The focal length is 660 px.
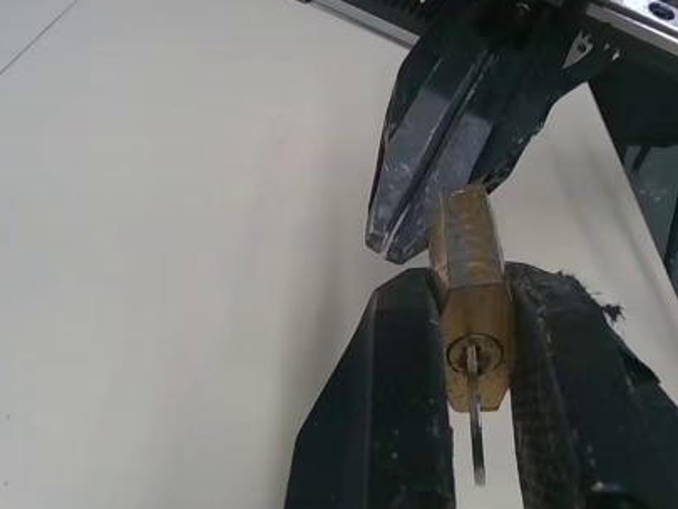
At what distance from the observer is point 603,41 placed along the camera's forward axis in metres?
0.148

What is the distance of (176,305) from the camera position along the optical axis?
0.290 meters

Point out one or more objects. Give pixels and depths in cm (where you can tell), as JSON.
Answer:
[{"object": "key", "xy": [476, 422]}, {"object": "padlock", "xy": [469, 295], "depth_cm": 8.9}]

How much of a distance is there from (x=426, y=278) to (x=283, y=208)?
0.252 meters

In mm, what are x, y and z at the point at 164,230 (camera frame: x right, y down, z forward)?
(-83, -12, 328)

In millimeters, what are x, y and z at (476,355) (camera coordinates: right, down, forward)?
(19, 14, 91)

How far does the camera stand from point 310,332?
278 millimetres

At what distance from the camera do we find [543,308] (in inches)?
3.17

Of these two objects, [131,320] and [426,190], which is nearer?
[426,190]

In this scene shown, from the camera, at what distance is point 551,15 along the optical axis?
0.481 feet

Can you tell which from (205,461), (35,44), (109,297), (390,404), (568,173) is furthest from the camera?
(35,44)

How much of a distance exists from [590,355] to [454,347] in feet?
0.077

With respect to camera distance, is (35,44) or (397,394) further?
(35,44)

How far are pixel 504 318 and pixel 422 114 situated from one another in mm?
57

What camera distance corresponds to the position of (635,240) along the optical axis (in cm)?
32.6

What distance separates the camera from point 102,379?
0.859ft

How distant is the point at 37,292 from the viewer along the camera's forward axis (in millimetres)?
297

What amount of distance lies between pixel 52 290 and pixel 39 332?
0.079ft
